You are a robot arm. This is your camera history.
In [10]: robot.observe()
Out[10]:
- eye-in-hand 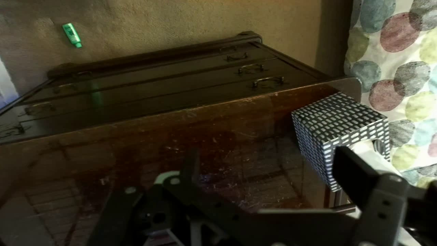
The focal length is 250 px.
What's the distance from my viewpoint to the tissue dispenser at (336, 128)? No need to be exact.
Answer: It's roughly 16 in from the lens.
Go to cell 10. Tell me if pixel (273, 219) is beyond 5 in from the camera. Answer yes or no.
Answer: No.
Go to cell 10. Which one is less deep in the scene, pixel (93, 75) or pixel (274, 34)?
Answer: Going with pixel (93, 75).
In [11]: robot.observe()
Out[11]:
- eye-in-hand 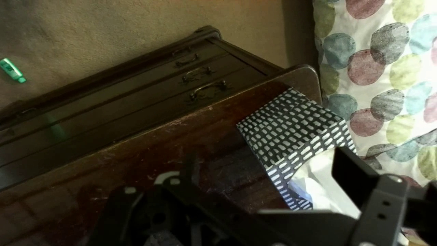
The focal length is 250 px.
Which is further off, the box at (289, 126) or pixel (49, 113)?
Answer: Pixel (49, 113) is deeper.
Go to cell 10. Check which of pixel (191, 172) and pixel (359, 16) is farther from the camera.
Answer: I think pixel (359, 16).
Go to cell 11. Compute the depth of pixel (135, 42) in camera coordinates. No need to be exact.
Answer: Its depth is about 42 in.
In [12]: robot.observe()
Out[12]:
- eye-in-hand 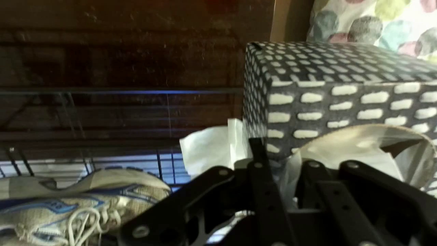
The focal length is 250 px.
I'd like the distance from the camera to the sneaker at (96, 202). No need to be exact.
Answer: About 13 in.
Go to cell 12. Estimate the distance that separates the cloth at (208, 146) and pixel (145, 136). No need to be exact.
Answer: I'd say 17 in.
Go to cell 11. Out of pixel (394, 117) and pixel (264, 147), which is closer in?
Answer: Pixel (264, 147) is nearer.
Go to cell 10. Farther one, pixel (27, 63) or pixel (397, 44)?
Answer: That would be pixel (27, 63).
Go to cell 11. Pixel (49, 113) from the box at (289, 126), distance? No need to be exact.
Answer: Just about 30 in.
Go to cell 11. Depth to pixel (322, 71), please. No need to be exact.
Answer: Approximately 43 in.
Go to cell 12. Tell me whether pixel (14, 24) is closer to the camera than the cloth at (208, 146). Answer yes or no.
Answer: No.
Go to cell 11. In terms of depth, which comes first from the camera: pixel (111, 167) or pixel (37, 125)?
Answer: Closer: pixel (111, 167)
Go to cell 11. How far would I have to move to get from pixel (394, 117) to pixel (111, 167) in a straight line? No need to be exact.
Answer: I'd say 43 in.
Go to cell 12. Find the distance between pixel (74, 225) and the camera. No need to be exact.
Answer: I'd estimate 13 in.
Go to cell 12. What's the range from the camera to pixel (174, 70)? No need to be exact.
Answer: Roughly 25 in from the viewpoint.
